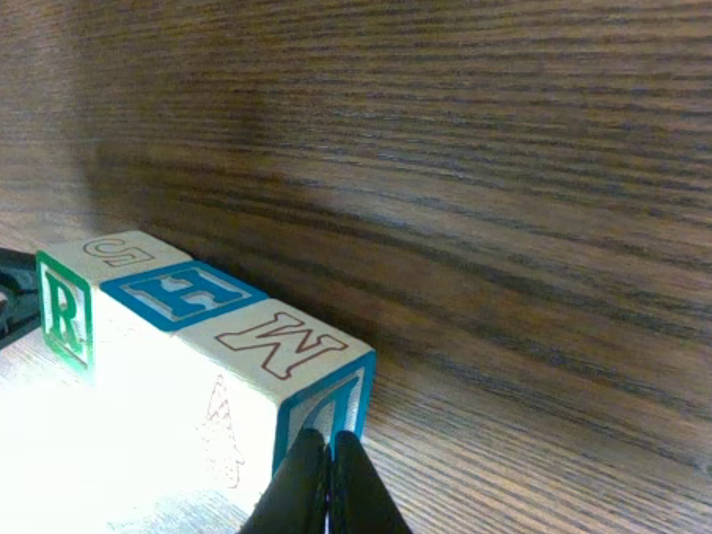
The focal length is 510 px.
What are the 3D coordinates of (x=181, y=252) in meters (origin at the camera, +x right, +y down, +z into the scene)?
(-0.050, -0.004, 0.143)

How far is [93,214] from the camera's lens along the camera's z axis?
16.5cm

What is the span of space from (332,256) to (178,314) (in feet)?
0.116

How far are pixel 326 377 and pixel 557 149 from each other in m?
0.055

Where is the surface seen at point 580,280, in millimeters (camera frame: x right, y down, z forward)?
(37, 2, 86)

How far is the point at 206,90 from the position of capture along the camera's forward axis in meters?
0.124

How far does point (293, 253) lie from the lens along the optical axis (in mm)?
120

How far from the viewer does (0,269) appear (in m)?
0.131

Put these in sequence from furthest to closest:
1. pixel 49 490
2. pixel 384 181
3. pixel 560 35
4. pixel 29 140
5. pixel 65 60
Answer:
pixel 49 490, pixel 29 140, pixel 65 60, pixel 384 181, pixel 560 35

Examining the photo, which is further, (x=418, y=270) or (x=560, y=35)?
(x=418, y=270)

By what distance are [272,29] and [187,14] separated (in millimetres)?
28

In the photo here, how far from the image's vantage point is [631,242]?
0.081 m

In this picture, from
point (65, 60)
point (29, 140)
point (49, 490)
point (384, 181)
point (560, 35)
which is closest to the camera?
point (560, 35)

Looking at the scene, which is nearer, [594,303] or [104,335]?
[594,303]

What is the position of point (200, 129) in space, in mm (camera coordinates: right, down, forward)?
(-40, -35, 128)

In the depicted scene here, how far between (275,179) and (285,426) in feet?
0.188

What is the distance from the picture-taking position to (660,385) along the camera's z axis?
83mm

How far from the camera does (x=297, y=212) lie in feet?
0.382

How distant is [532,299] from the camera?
0.091 m

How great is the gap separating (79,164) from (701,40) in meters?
0.166

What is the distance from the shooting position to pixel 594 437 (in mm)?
91

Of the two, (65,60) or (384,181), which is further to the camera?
(65,60)
